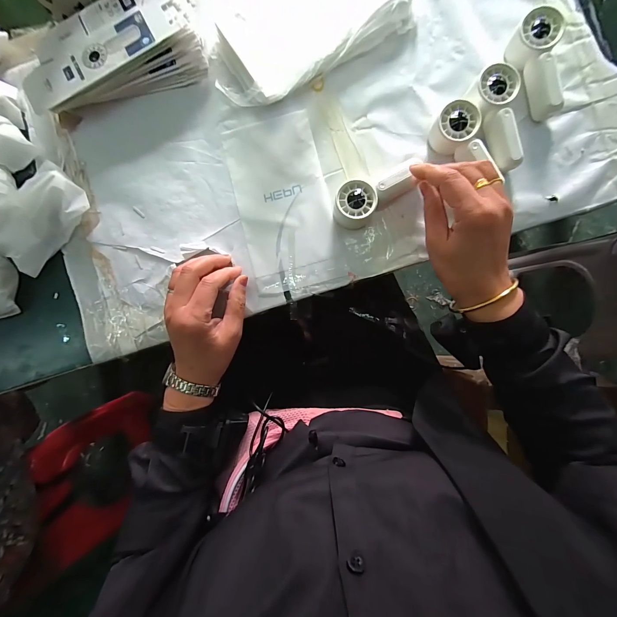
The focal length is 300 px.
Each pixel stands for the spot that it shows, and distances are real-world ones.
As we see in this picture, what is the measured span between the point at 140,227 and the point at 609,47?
608 millimetres

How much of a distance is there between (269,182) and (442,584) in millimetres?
388

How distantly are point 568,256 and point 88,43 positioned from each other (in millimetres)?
1007

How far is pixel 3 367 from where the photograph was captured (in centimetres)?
38.7

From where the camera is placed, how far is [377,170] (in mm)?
364

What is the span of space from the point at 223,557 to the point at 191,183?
1.237ft

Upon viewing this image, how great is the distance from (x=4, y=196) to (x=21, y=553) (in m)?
0.690

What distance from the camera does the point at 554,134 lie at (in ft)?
1.169

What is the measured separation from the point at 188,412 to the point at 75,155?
0.358m

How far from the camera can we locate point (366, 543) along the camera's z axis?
0.601 ft

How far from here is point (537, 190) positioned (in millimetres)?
356

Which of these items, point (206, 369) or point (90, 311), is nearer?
point (206, 369)

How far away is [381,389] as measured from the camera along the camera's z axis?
449mm

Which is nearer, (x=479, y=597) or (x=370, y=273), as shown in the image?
(x=479, y=597)

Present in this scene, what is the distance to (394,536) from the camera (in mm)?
185

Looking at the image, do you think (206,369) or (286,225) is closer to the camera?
(206,369)

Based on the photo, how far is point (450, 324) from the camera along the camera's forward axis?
32.9 centimetres

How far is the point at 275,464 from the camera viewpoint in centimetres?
33.8

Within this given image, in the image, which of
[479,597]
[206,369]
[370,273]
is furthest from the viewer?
[370,273]

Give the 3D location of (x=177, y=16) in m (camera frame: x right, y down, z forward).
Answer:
(-0.152, -0.336, 0.345)

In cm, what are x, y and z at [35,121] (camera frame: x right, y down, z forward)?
(-35.4, -24.3, 38.9)

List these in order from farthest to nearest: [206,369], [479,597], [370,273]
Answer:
[370,273] → [206,369] → [479,597]

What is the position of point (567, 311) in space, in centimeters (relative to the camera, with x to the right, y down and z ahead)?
(85.4, 1.0, 98.1)
